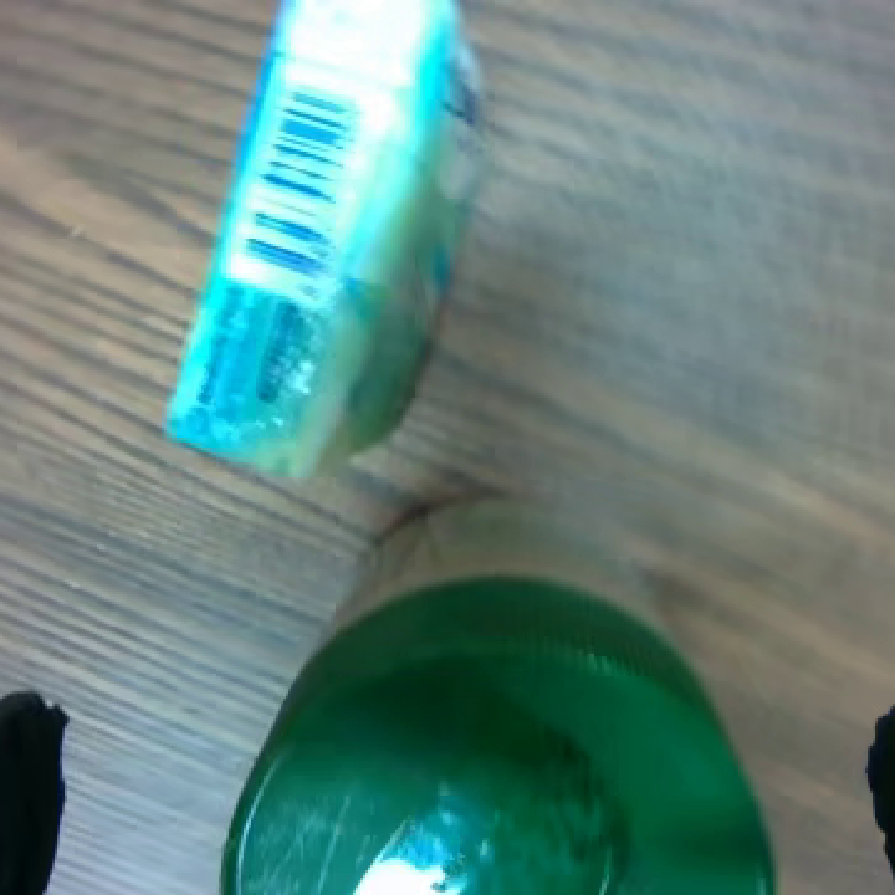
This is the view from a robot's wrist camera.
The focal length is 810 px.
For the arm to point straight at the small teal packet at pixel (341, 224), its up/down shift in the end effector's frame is 52 mm up.
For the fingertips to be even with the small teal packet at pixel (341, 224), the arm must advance 45 mm.
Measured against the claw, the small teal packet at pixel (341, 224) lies left.
